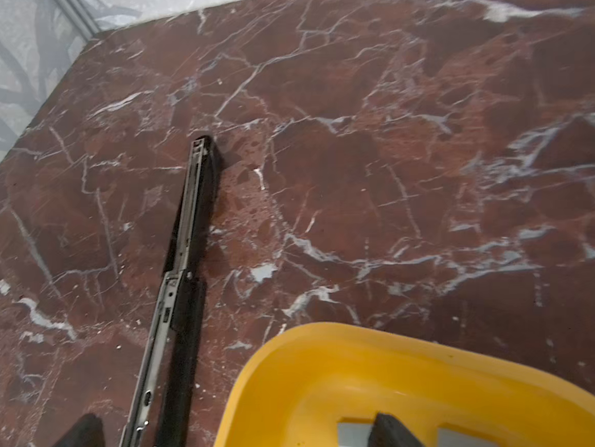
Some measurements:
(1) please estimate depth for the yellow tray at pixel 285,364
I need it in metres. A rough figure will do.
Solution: about 0.19 metres
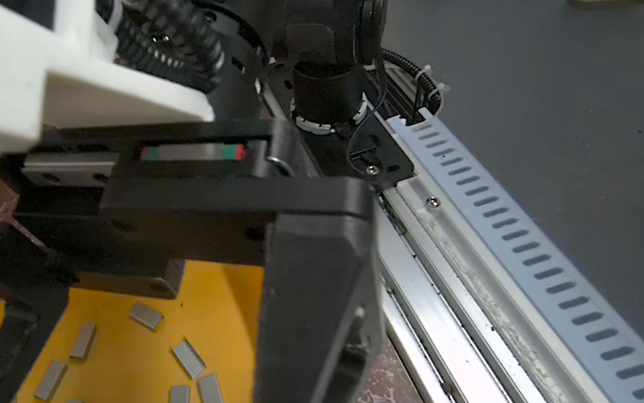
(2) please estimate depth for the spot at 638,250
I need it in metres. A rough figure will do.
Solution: about 0.41 metres
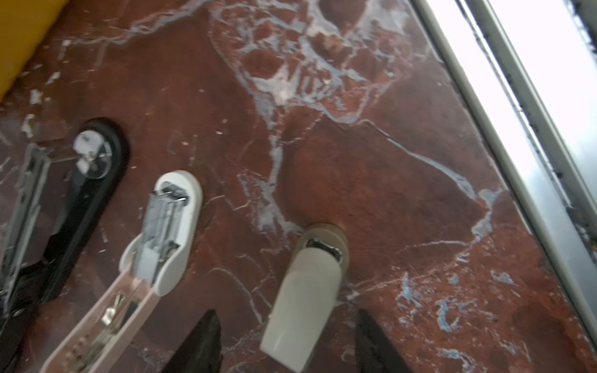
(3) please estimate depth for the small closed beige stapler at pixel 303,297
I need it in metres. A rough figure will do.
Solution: about 0.12 metres
